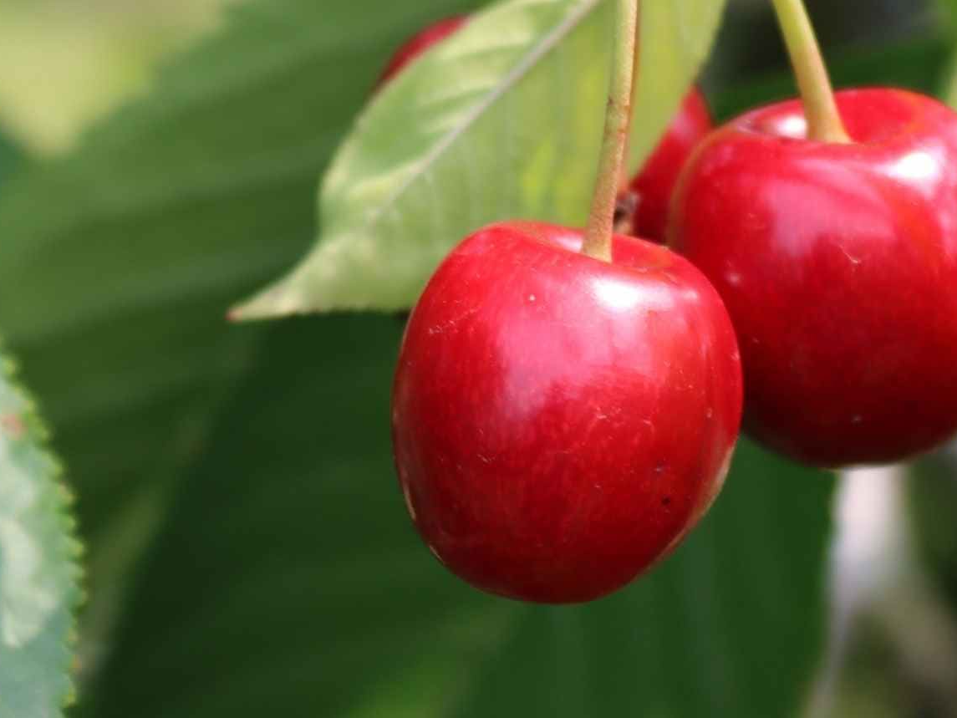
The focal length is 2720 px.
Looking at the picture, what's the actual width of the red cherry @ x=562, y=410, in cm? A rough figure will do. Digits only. 2
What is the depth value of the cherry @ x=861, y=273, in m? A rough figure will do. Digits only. 0.17
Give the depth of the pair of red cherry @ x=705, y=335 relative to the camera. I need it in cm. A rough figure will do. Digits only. 16
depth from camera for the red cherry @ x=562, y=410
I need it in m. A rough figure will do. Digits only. 0.16
